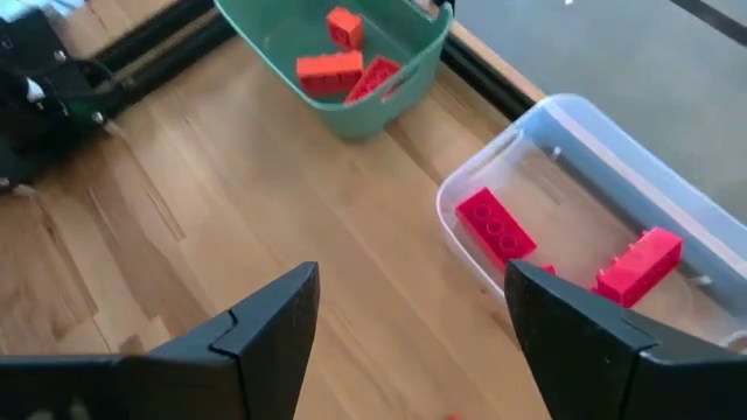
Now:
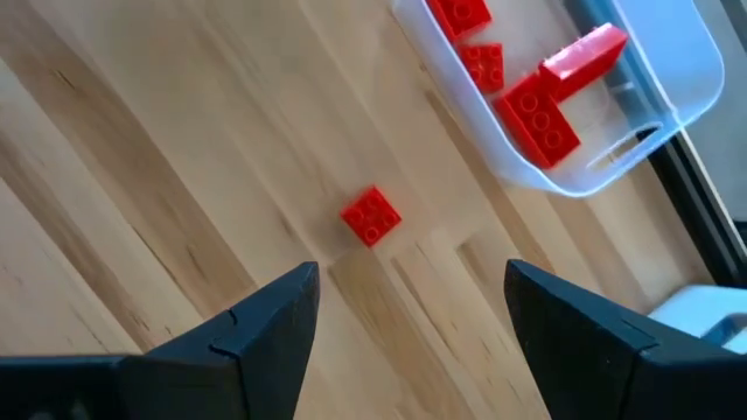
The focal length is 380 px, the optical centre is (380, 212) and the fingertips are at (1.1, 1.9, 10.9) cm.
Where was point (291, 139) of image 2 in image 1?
[375, 375]
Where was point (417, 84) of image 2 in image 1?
[480, 307]
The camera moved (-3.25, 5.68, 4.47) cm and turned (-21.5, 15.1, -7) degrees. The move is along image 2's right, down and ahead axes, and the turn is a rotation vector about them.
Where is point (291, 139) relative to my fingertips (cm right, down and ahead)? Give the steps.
Same point in image 1: (375, 375)
Lens distortion: small
With the camera's turn undone = (375, 375) rotated by (21.5, -15.1, 7) degrees = (265, 219)
Shift in y = 219 - 139 = 80 px
Pixels from centre = 219 - 212 = 7 px
Depth = (focal length · move down - pixels from centre · move ahead) / shift = (380 · 5.68 - 7 · 4.47) / 80 = (2158.4 - 31.29) / 80 = 2127.11 / 80 = 26.6 cm
Right of the camera = (x - centre x) · depth / focal length = (291 - 380) · 26.6 / 380 = -6.2 cm
Down from the camera = (y - centre y) · depth / focal length = (139 - 212) · 26.6 / 380 = -5.1 cm
From the fingertips = (right, down, depth) - fingertips = (-6.2, -5.1, 26.6) - (1.1, 1.9, 10.9) = (-7.3, -7.0, 15.7) cm
Would closing now pinch that exact spot? no
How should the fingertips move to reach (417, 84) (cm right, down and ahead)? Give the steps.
Same point in image 1: (480, 307)
Lens distortion: small
With the camera's turn undone = (480, 307) rotated by (21.5, -15.1, 7) degrees = (373, 166)
Shift in y = 166 - 84 = 82 px
Pixels from centre = 166 - 212 = -46 px
Depth = (focal length · move down - pixels from centre · move ahead) / shift = (380 · 5.68 - (-46) · 4.47) / 82 = (2158.4 - (-205.62)) / 82 = 2364.02 / 82 = 28.8 cm
Right of the camera = (x - centre x) · depth / focal length = (417 - 380) · 28.8 / 380 = 2.8 cm
Down from the camera = (y - centre y) · depth / focal length = (84 - 212) · 28.8 / 380 = -9.7 cm
From the fingertips = (right, down, depth) - fingertips = (2.8, -9.7, 28.8) - (1.1, 1.9, 10.9) = (1.7, -11.6, 17.9) cm
Would closing now pinch that exact spot? no
